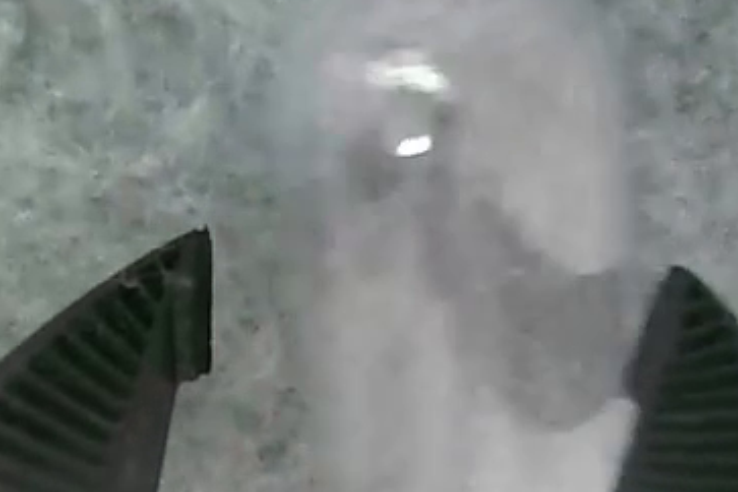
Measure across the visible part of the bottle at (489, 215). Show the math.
Physical size ≈ 5.0 cm
Endpoints: (318, 219), (625, 213)
Size in pixels = √((625 − 318)² + (219 − 213)²) = 307 px
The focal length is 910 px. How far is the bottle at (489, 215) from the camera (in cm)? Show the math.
Depth = focal length × physical size ÷ size in pixels = 910 × 5.0 ÷ 307 = 14.8 cm
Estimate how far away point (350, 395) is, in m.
0.149
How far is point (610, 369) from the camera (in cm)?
15.7
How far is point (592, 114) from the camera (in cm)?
14.2
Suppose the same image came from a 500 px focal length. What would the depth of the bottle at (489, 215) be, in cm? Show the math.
Depth = focal length × physical size ÷ size in pixels = 500 × 5.0 ÷ 307 = 8.1 cm
